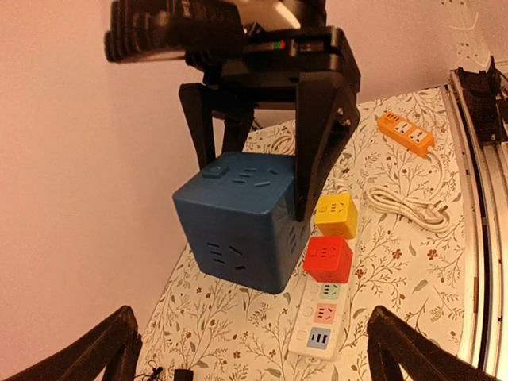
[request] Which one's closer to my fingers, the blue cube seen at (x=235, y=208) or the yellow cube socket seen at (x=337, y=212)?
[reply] Looks like the blue cube.
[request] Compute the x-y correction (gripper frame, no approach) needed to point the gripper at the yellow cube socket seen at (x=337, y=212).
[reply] Move the gripper 14.1 cm right and 13.4 cm down.
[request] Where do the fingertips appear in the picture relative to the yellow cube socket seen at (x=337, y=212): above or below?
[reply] The fingertips appear below the yellow cube socket seen at (x=337, y=212) in the picture.
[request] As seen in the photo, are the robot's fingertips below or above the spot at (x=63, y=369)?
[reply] The robot's fingertips appear above the spot at (x=63, y=369) in the photo.
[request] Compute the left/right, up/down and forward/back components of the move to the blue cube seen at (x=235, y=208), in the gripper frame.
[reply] Measured from the fingertips in gripper coordinates, the blue cube seen at (x=235, y=208) lies 0.8 cm left, 2.5 cm up and 4.6 cm forward.
